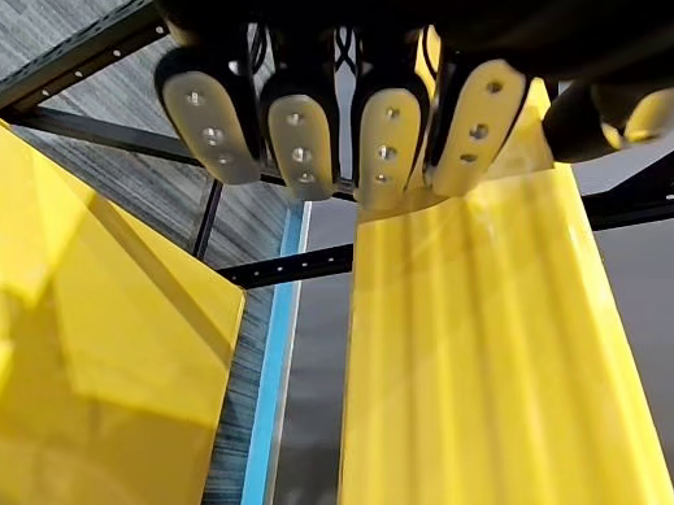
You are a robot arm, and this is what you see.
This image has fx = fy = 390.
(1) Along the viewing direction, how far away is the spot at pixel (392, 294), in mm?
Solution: 100 mm
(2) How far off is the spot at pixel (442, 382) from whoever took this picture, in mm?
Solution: 87 mm
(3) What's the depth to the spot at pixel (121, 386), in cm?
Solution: 37.6 cm
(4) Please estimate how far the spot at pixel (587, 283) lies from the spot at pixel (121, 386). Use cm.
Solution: 40.5 cm
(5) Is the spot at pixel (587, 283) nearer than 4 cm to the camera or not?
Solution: no
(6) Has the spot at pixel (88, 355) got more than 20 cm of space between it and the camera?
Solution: yes
